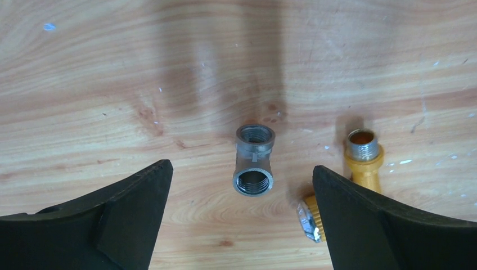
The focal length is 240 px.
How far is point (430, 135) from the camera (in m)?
0.19
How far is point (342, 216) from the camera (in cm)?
10.3
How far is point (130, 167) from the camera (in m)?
0.21
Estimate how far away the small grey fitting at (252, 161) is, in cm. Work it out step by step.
True size: about 4.9 cm
Edge pixels: (252, 196), (254, 124)
Size in pixels = sqrt((254 - 252)^2 + (196 - 124)^2) = 72 px
Distance from the camera = focal length * true size / size in pixels = 240 * 4.9 / 72 = 16.3 cm
